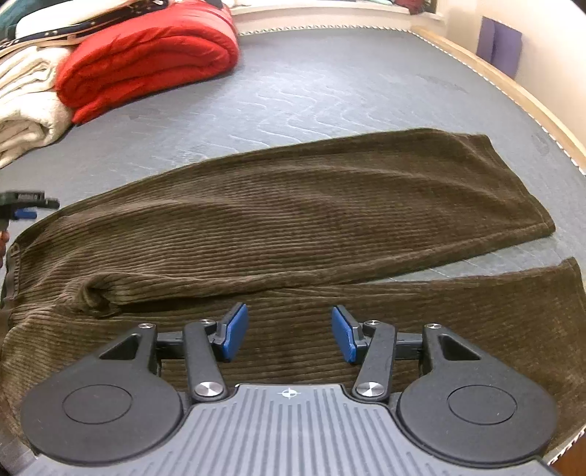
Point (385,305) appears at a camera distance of 10.0in.
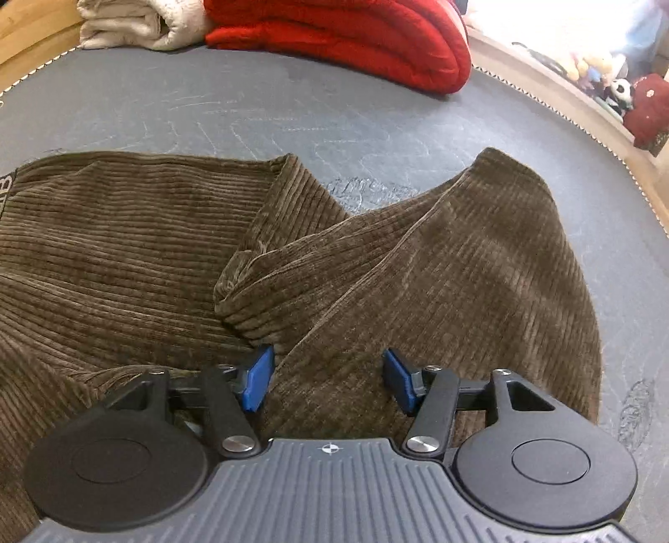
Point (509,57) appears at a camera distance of 31.8in.
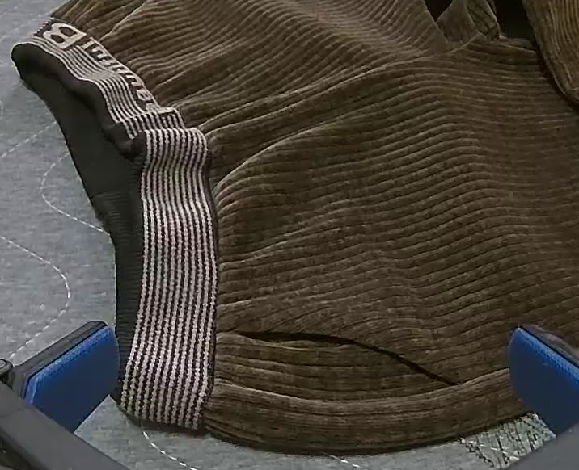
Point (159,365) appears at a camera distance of 10.6in.
